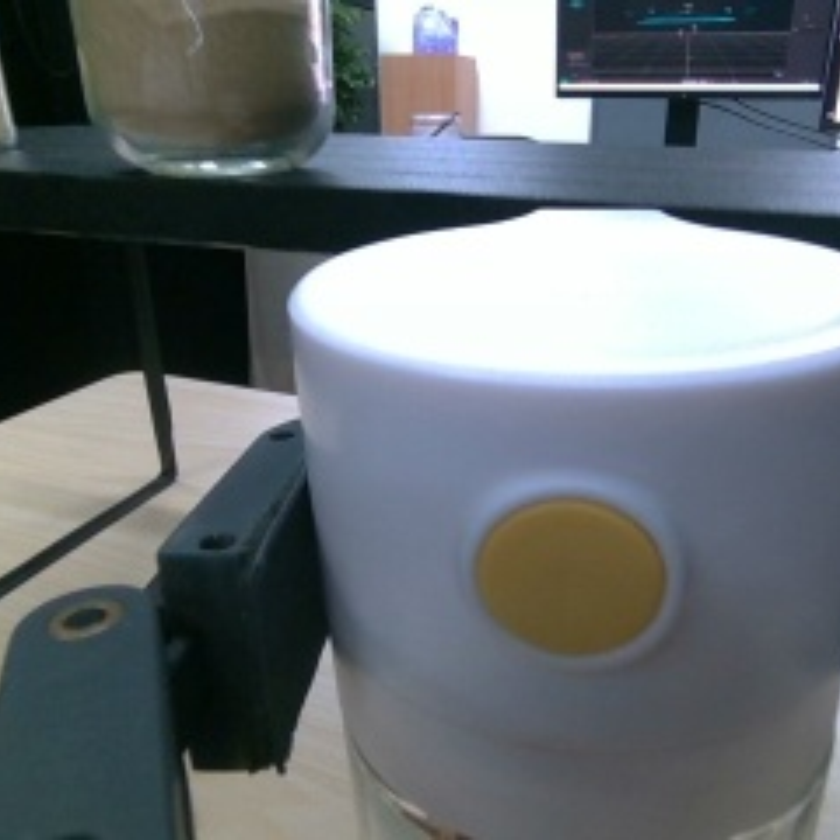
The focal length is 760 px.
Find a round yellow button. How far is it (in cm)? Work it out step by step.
Location: (572, 568)
Endpoints: (477, 577), (666, 577)
Size in the image = 666 - 477 = 189 px
Real size ≈ 1.5 cm
Distance from the camera = focal length * real size / size in the image = 760 * 1.5 / 189 = 6.0 cm
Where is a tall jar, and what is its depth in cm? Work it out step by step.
Location: (204, 71)
Endpoints: (85, 87), (330, 87)
Size in the image = 330 - 85 = 245 px
Real size ≈ 5.7 cm
Distance from the camera = focal length * real size / size in the image = 760 * 5.7 / 245 = 17.7 cm
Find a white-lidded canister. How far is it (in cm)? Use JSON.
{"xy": [596, 379], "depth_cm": 5.5}
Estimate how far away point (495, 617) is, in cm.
6.2
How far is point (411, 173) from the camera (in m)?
0.20
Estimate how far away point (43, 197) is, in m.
0.20
